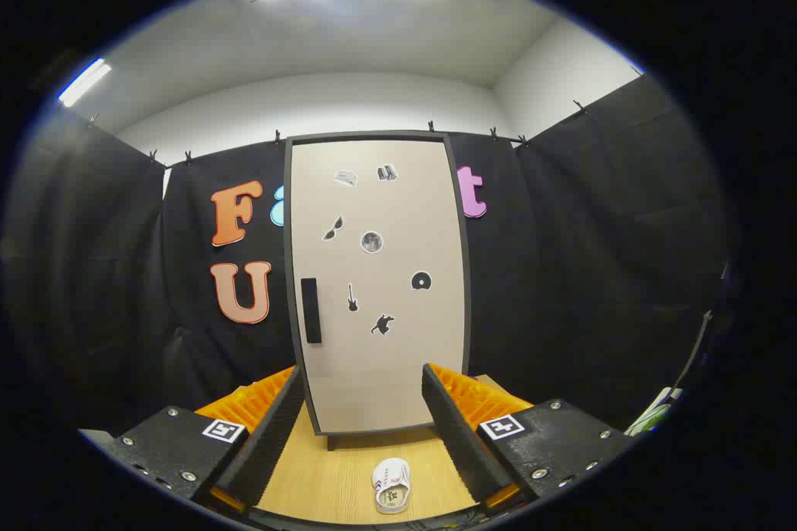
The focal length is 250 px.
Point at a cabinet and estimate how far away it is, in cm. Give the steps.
Location: (378, 285)
Edges: (293, 287), (465, 278)
Size in pixels = sqrt((465 - 293)**2 + (287 - 278)**2) = 172 px
Real size ~ 34.4 cm
Distance from the camera = focal length * real size / size in pixels = 250 * 34.4 / 172 = 50.0 cm
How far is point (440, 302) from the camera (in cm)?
48.5
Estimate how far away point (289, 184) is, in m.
0.474
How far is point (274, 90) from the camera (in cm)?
112.9
